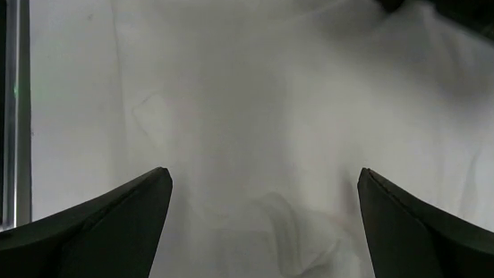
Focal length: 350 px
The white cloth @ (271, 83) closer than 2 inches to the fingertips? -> nope
